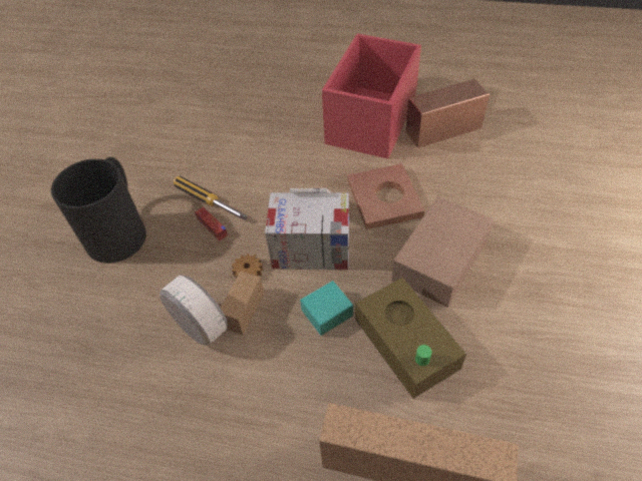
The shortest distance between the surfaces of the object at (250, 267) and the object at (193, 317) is 6 cm.
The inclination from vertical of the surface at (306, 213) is 90 degrees.
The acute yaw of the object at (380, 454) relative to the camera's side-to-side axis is 14 degrees.
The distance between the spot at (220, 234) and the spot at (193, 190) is 9 cm.
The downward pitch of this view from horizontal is 52 degrees.
